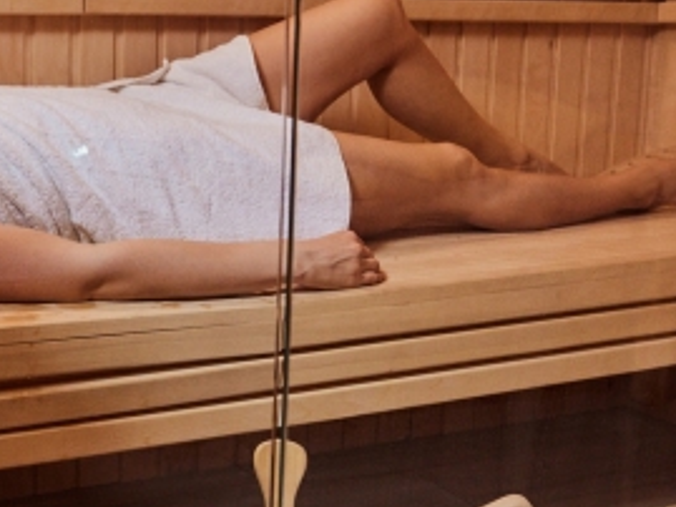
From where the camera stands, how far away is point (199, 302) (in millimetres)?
1260

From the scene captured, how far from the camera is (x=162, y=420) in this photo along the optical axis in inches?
48.4

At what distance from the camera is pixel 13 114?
4.20 ft

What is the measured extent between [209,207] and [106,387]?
7.8 inches

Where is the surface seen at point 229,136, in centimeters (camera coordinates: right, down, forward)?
(-9, -10, 117)

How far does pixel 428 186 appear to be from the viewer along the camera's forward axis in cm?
121

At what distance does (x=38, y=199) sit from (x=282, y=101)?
33cm

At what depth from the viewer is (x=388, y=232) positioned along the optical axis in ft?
4.01

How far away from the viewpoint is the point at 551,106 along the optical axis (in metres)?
1.18

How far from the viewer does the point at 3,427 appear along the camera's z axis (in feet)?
4.06

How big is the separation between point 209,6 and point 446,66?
22cm

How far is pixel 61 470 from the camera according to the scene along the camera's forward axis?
124 centimetres

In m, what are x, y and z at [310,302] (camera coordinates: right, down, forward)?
(-0.02, 0.04, 1.16)

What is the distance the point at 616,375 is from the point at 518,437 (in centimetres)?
12

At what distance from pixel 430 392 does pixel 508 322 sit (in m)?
0.09

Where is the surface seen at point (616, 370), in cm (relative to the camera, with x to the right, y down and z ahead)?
(25, 11, 125)

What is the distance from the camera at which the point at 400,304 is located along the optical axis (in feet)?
4.03

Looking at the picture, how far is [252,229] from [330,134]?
0.47ft
